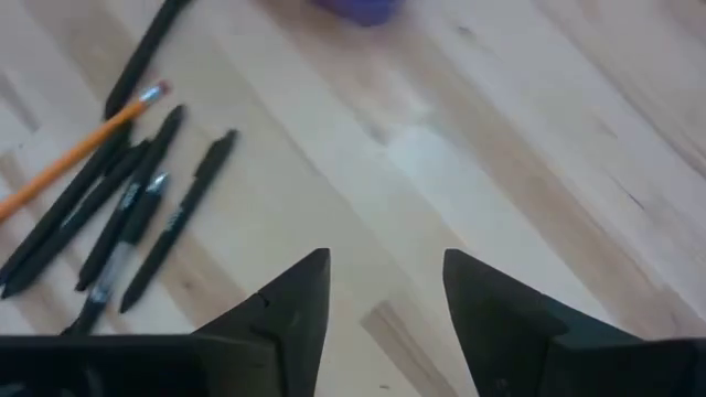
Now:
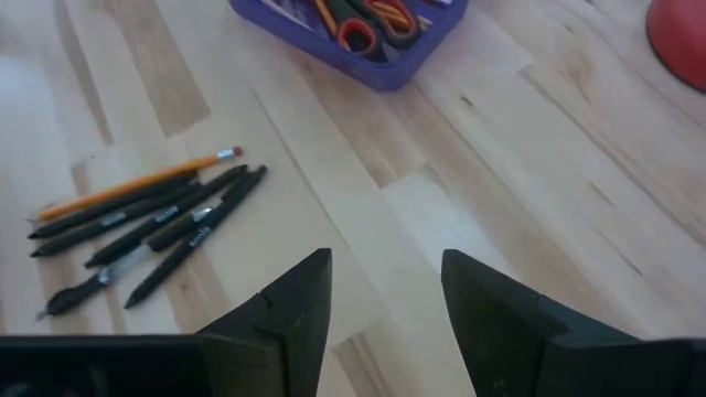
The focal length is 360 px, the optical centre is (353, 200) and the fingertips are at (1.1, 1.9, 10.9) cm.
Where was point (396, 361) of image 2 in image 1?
[424, 323]
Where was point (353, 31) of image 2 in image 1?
out of view
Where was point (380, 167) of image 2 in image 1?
[375, 119]
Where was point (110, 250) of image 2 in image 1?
[93, 263]
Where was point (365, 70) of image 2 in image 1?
[344, 2]
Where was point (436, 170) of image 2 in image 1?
[438, 119]
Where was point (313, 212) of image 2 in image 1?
[307, 178]
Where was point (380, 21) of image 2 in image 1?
out of view
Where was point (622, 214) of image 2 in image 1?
[627, 149]
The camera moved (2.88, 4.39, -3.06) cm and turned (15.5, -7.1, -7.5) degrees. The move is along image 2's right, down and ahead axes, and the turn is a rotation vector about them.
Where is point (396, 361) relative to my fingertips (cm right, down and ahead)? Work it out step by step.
Same point in image 1: (424, 323)
Lens distortion: small
With the camera's turn undone = (424, 323) rotated by (-15.5, 7.1, 7.5) degrees = (459, 467)
Shift in y = 467 - 361 = 106 px
Pixels from centre = 467 - 200 = 267 px
Depth = (focal length * move down - pixels from centre * move ahead) / shift = (360 * 4.39 - 267 * (-3.06)) / 106 = (1580.4 - (-817.02)) / 106 = 2397.42 / 106 = 22.6 cm
Right of the camera = (x - centre x) * depth / focal length = (396 - 353) * 22.6 / 360 = 2.7 cm
Down from the camera = (y - centre y) * depth / focal length = (361 - 200) * 22.6 / 360 = 10.1 cm
From the fingertips = (right, down, depth) - fingertips = (2.7, 10.1, 22.6) - (1.1, 1.9, 10.9) = (1.6, 8.2, 11.7) cm
Between the fingers? no
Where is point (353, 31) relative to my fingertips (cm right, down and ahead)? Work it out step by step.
Same point in image 1: out of view, so can't triangulate
Depth: about 30.8 cm
Right of the camera = (x - centre x) * depth / focal length = (353 - 353) * 30.8 / 360 = 0.0 cm
Down from the camera = (y - centre y) * depth / focal length = (31 - 200) * 30.8 / 360 = -14.5 cm
From the fingertips = (right, down, depth) - fingertips = (0.0, -14.5, 30.8) - (1.1, 1.9, 10.9) = (-1.1, -16.4, 19.9) cm
Between the fingers? no
